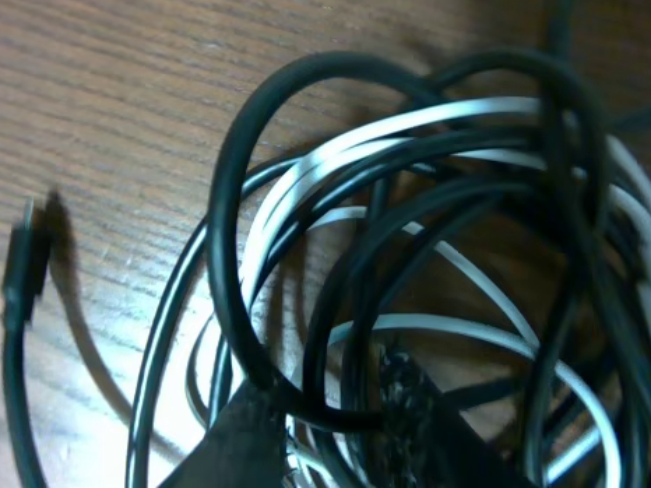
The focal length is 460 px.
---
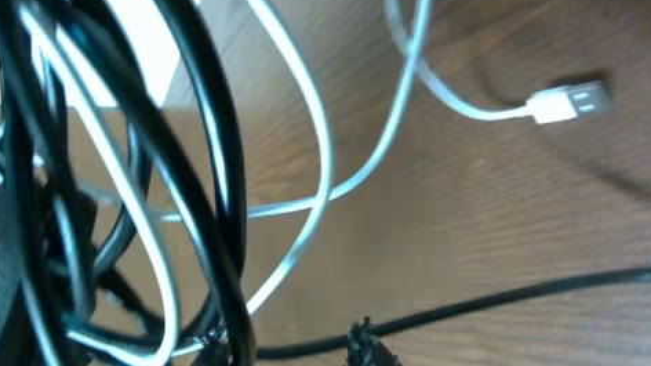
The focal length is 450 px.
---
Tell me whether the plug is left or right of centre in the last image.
right
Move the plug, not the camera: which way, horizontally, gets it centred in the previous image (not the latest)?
right
